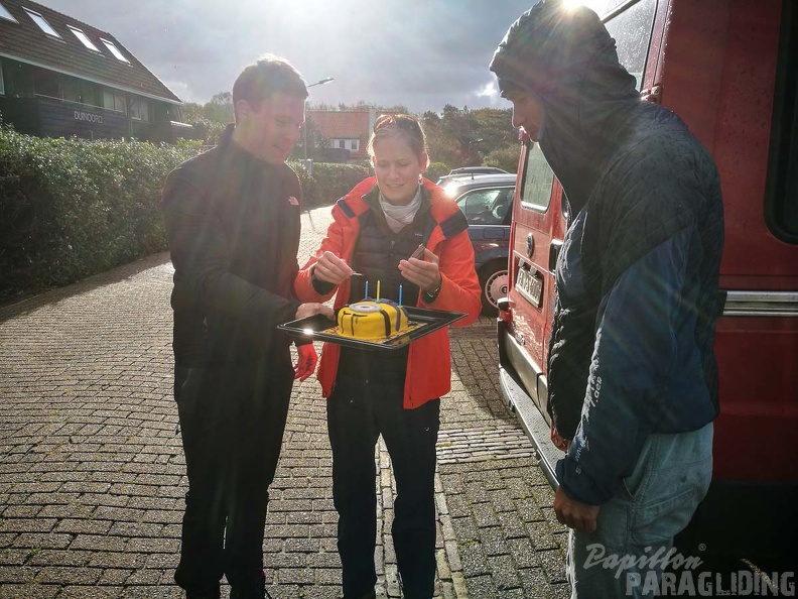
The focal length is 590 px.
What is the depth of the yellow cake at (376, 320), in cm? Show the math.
Opposite edges: (336, 320), (408, 320)
Physical span ≈ 24.6 cm
Apparent span = 408 - 336 = 72 px
Depth = focal length × physical span / apparent span = 590 × 24.6 / 72 = 201.6 cm
